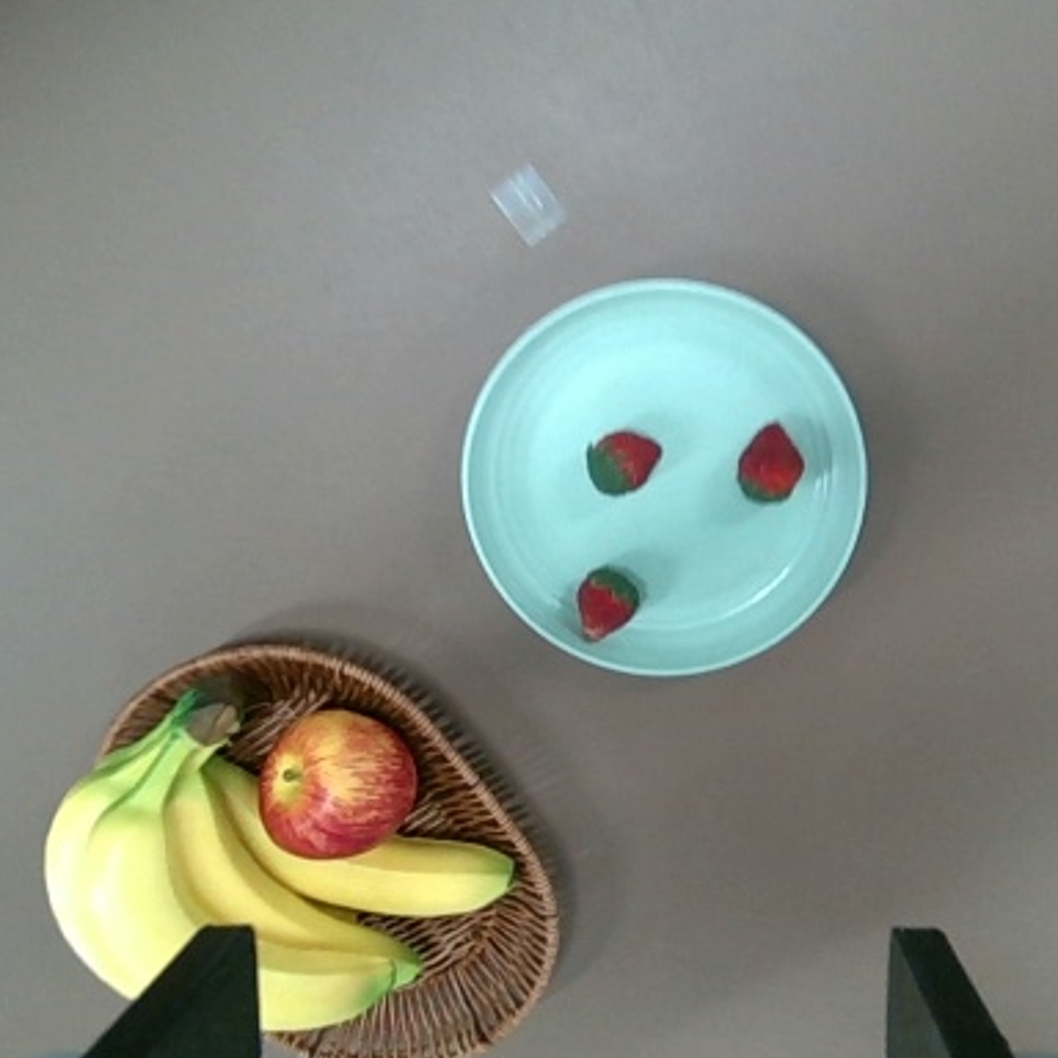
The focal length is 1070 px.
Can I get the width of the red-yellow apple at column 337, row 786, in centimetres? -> I'd put it at 7.8 centimetres.
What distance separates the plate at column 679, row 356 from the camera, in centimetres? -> Looks like 52.2 centimetres.
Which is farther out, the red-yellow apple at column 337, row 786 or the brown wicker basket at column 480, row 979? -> Looks like the brown wicker basket.
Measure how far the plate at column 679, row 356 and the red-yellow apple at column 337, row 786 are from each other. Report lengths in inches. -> ~10.5 inches
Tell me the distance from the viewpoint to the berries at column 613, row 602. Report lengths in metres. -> The camera is 0.531 metres from the berries at column 613, row 602.
